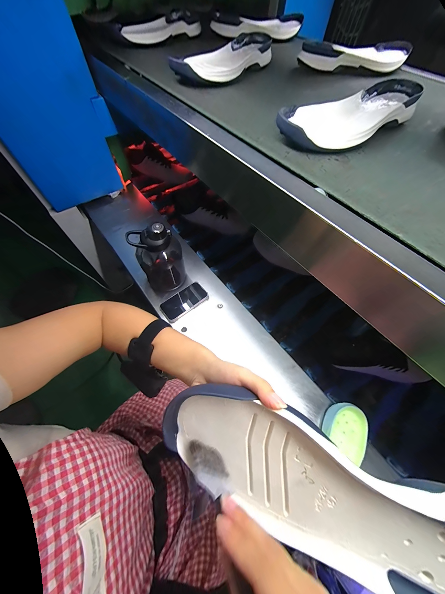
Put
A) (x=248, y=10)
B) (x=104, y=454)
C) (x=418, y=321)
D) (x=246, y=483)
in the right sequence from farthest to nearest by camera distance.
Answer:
(x=248, y=10), (x=418, y=321), (x=104, y=454), (x=246, y=483)

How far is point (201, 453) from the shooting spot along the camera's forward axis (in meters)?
0.218

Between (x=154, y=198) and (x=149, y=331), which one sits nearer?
(x=149, y=331)

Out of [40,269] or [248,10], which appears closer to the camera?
[248,10]

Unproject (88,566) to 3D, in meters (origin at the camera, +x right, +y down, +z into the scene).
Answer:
(-0.113, 0.227, 0.173)

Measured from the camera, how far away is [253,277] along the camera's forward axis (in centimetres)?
79.0

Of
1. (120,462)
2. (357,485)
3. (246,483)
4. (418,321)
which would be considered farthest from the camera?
(418,321)

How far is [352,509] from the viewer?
188 mm

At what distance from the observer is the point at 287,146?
369 millimetres

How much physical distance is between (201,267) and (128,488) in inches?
23.70

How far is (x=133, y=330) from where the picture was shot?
0.283 m

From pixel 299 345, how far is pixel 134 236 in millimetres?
609

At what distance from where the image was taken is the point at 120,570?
0.658 ft

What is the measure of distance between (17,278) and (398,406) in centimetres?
214.4

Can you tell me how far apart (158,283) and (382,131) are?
2.197 ft

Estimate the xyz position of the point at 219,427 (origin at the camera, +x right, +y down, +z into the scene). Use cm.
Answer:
(-0.4, 14.2, 22.4)

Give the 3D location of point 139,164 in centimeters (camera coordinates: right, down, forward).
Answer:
(-40.4, -64.5, 100.1)

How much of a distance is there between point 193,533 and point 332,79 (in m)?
1.135

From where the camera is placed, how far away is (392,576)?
6.96 inches

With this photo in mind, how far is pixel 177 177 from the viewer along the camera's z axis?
3.625ft

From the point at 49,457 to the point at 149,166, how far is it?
116.4 centimetres

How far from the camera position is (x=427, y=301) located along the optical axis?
0.464m

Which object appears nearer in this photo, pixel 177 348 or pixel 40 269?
pixel 177 348
